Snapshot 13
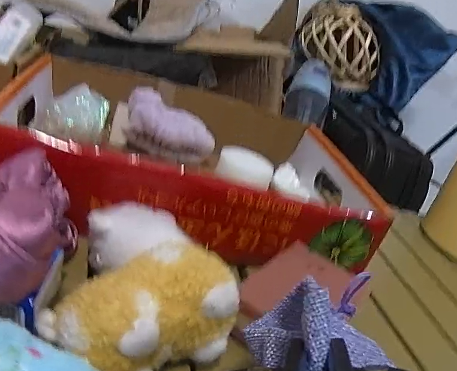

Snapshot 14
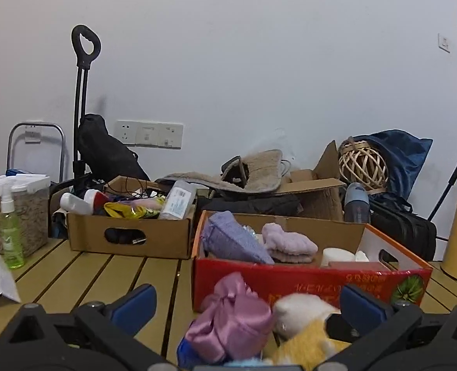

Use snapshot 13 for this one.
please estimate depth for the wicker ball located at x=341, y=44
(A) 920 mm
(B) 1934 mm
(A)
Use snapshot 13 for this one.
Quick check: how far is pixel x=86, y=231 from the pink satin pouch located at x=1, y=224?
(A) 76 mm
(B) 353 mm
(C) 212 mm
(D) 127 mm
(D)
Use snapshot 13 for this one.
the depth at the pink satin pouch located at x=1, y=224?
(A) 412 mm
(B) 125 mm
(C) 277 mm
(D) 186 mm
(D)
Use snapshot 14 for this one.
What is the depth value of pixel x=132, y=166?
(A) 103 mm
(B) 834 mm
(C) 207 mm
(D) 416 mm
(B)
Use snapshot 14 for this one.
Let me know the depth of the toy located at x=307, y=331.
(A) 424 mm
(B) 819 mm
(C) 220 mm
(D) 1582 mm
(C)
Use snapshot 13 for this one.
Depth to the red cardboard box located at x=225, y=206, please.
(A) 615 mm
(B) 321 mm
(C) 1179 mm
(B)
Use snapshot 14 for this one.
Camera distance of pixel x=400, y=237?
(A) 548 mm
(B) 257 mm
(A)
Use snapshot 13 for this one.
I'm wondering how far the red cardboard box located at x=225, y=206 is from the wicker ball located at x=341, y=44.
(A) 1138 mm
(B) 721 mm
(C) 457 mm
(B)
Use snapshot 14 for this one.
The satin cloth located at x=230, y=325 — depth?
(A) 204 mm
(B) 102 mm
(A)
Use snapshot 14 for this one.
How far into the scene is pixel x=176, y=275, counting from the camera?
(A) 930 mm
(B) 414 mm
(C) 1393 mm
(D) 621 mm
(B)
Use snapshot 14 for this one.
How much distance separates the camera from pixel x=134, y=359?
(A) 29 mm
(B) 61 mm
(B)
